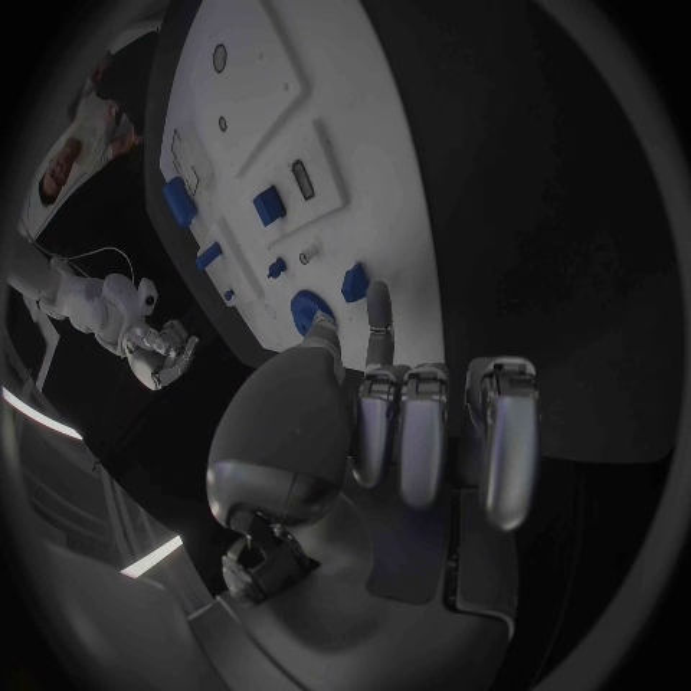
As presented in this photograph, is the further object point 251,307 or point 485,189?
point 251,307

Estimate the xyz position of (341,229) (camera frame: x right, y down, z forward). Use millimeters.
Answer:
(-5, -72, 142)

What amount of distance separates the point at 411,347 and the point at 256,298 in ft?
0.69

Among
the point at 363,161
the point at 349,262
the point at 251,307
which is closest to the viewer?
the point at 363,161

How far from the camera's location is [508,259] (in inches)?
3.75

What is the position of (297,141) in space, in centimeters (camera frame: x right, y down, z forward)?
(-3.4, -11.0, 10.1)

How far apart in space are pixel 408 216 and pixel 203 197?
0.27 m

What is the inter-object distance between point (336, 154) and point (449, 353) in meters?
0.16

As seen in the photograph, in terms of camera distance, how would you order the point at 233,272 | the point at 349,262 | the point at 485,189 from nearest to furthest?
the point at 485,189, the point at 349,262, the point at 233,272

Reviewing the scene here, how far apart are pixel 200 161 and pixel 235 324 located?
0.34 metres

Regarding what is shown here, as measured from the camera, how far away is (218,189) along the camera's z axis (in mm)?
175

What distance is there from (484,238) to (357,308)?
11.9cm

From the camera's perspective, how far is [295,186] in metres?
0.12

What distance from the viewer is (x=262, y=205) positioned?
0.13m

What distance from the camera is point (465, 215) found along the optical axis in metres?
0.10

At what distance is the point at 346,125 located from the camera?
91 millimetres

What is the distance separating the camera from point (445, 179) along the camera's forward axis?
0.09m

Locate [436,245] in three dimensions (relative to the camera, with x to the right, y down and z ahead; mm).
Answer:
(60, -54, 118)

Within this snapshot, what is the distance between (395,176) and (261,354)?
1.461 feet

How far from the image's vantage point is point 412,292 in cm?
14.6

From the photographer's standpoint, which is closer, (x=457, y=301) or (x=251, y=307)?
(x=457, y=301)

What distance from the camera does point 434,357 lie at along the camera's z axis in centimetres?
17.3

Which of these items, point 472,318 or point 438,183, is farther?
point 472,318
